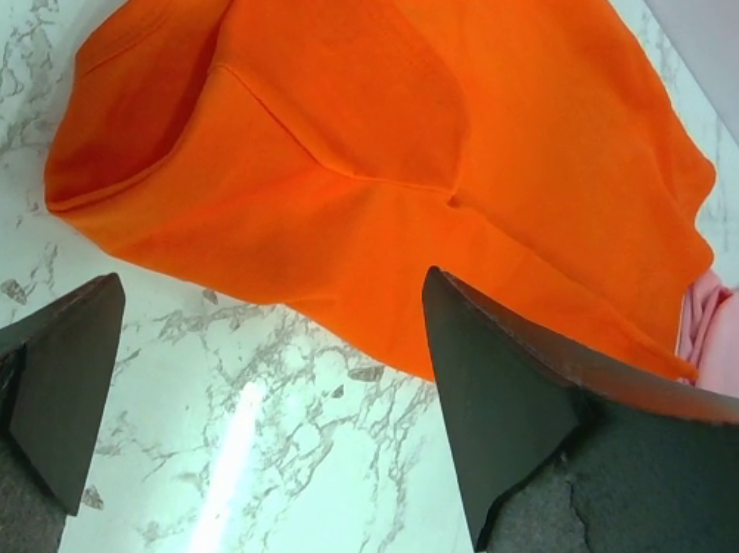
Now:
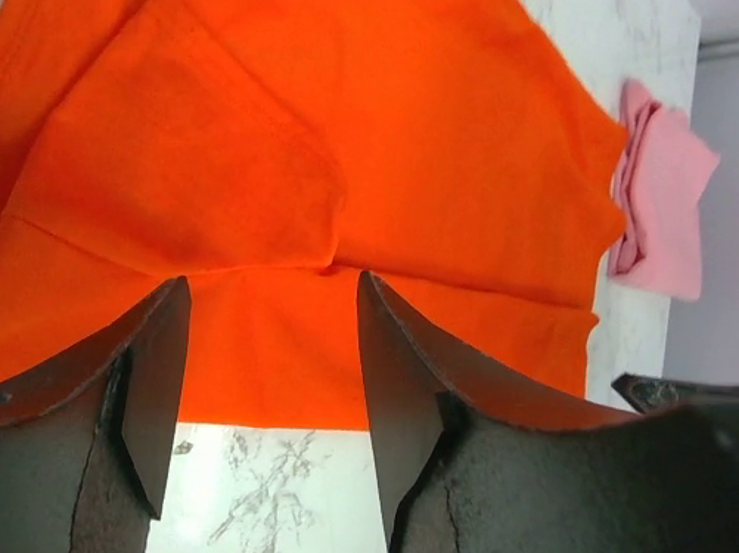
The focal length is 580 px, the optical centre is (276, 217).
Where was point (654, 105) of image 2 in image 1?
[723, 293]
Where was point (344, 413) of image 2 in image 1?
out of view
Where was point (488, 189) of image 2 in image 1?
hidden
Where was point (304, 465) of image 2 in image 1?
out of view
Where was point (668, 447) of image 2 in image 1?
on the gripper
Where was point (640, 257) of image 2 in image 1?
hidden
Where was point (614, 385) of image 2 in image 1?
out of view
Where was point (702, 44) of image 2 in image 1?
out of view
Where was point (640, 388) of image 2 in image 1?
out of view
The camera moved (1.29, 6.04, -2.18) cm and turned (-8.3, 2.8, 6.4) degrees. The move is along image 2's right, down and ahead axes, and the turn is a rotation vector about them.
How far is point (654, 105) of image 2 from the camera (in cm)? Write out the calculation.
Match in image 1: (723, 293)
Lens distortion: small
Without the rotation = (723, 293) rotated by (8.3, -2.8, -6.4) degrees = (679, 161)
Parallax in y = 161 - 105 = 56 px
Pixels from centre = 161 - 217 = -56 px
Depth = (focal length * move down - pixels from centre * move ahead) / parallax = (580 * 6.04 - (-56) * (-2.18)) / 56 = (3503.2 - 122.08) / 56 = 3381.12 / 56 = 60.4 cm
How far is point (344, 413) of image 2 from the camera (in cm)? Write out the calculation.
Match in image 1: out of view, so can't triangulate
Depth ≈ 34.1 cm
